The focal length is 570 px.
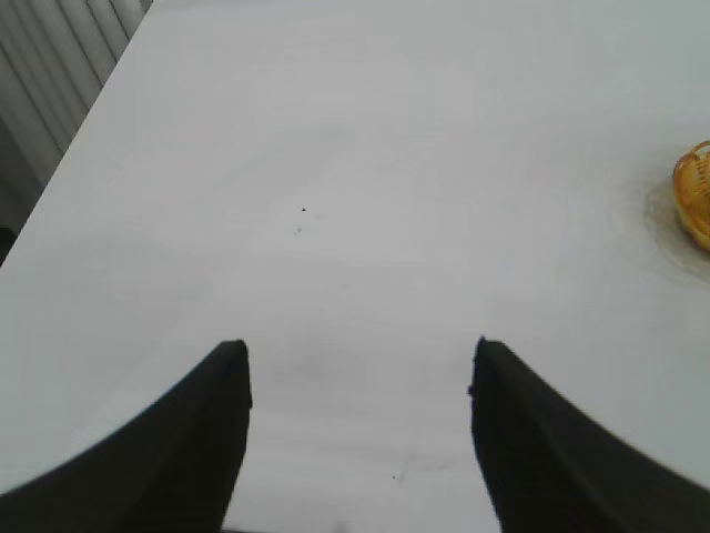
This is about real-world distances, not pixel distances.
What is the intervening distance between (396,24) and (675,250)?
35.2 cm

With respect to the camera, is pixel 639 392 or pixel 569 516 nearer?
pixel 569 516

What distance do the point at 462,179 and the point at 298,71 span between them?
0.203 metres

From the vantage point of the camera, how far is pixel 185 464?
82 mm

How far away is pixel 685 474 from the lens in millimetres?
327

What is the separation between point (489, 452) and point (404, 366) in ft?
0.851

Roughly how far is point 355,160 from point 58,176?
9.62 inches

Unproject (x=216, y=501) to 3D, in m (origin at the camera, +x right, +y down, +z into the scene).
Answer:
(-0.025, 0.044, 0.101)

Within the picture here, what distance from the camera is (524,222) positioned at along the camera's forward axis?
17.23 inches

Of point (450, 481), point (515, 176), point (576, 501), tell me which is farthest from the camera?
point (515, 176)

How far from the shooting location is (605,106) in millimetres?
520

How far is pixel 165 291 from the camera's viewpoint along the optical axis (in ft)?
1.340

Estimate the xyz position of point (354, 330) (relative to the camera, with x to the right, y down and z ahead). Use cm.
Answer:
(-0.5, 5.3, 38.5)

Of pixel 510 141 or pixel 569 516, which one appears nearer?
pixel 569 516

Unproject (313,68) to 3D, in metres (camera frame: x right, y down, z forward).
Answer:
(-0.047, -0.178, 0.557)

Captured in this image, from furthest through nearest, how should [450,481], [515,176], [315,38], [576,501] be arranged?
[315,38] > [515,176] > [450,481] > [576,501]

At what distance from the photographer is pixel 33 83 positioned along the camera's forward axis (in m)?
0.649

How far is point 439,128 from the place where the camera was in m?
0.506

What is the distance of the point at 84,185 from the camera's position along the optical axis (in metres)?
0.467

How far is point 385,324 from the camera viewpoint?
0.387m

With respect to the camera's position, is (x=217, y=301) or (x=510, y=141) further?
(x=510, y=141)

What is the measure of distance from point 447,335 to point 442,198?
0.405 ft

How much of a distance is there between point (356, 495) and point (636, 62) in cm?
47.8
